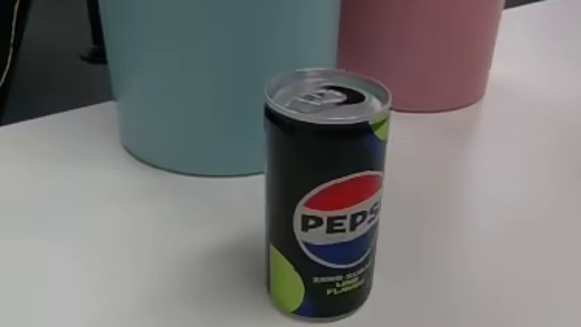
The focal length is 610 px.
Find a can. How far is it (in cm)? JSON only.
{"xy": [324, 146], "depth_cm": 23.4}
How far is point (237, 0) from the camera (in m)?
0.328
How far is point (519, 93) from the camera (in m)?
0.548
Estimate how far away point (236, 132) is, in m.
0.370
